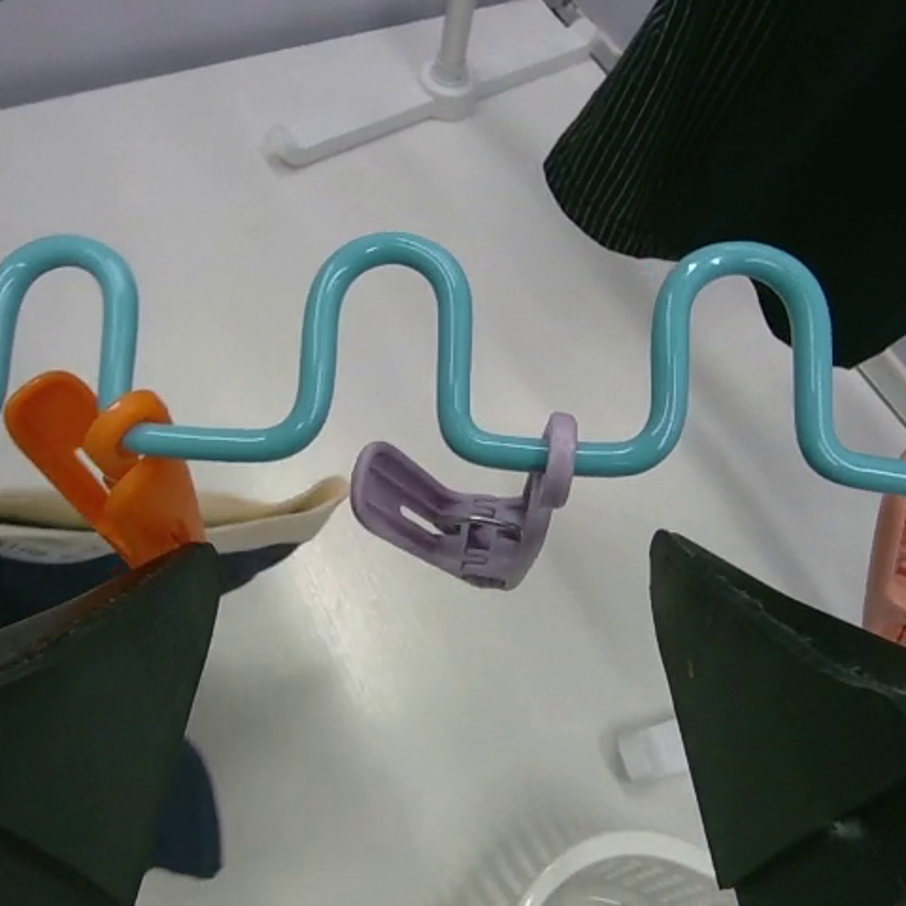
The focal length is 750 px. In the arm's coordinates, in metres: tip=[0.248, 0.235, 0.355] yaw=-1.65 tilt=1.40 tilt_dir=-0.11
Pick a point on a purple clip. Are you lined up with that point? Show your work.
Purple clip: pixel (486, 538)
Going straight down, the gripper lands at: (432, 554)
Offset right in the image ~ 0.005 m
Offset up in the image ~ -0.010 m, after correcting for the viewing angle (in raw pixels, the point is above the landing spot)
Image right, in the arm's axes = (cos(yaw), sin(yaw)) = (cos(-1.65), sin(-1.65)) = (-0.079, -0.997)
Image up, in the arm's axes = (-sin(yaw), cos(yaw)) = (0.997, -0.079)
Move = offset right * image right + offset up * image up = 0.005 * (-0.079, -0.997) + (-0.010) * (0.997, -0.079) = (-0.010, -0.004) m
Goal = tip + move = (0.248, 0.235) + (-0.010, -0.004) = (0.238, 0.231) m
Length of the move = sqrt((-0.010)**2 + (-0.004)**2) = 0.011 m
Lined up (within 0.02 m)? 0.011 < 0.02, so yes
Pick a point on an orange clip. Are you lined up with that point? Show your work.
Orange clip: pixel (146, 514)
Going straight down, the gripper lands at: (432, 554)
Offset right in the image ~ -0.050 m
Offset up in the image ~ -0.005 m, after correcting for the viewing angle (in raw pixels, the point is above the landing spot)
Image right, in the arm's axes = (cos(yaw), sin(yaw)) = (cos(-1.65), sin(-1.65)) = (-0.079, -0.997)
Image up, in the arm's axes = (-sin(yaw), cos(yaw)) = (0.997, -0.079)
Move = offset right * image right + offset up * image up = -0.050 * (-0.079, -0.997) + (-0.005) * (0.997, -0.079) = (-0.001, 0.050) m
Goal = tip + move = (0.248, 0.235) + (-0.001, 0.050) = (0.247, 0.285) m
Length of the move = sqrt((-0.001)**2 + 0.050**2) = 0.050 m
Lined up (within 0.02 m)? 0.050 >= 0.02, so no
